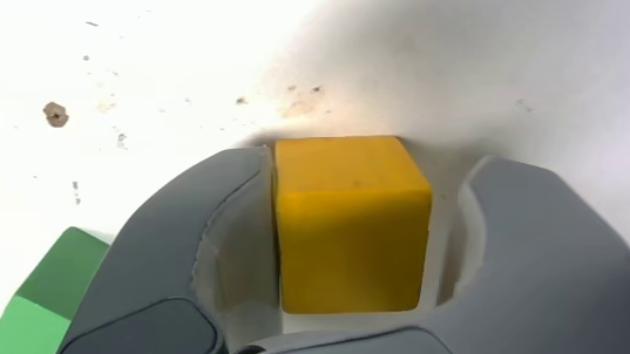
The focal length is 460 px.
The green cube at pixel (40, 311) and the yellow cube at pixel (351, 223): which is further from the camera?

The green cube.

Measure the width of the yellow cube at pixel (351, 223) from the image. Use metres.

Approximately 0.038 m.

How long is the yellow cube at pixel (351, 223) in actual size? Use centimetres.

Approximately 5.4 cm.

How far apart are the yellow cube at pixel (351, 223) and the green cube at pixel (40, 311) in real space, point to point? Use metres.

Approximately 0.095 m.

